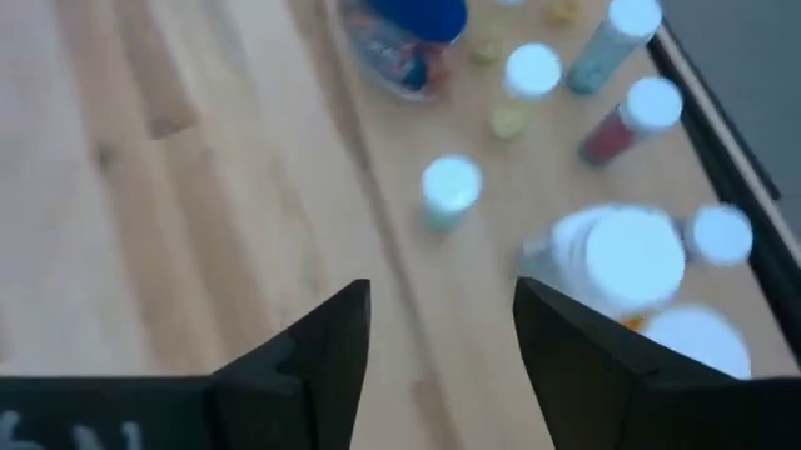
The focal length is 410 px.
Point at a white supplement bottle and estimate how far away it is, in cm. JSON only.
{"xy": [607, 256], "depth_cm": 15.3}
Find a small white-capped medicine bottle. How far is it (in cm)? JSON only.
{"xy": [716, 230], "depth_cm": 20.6}
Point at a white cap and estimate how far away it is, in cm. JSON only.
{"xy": [688, 329], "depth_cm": 16.7}
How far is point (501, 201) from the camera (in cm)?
24.4
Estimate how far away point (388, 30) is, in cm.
19.3
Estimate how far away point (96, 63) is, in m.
0.312
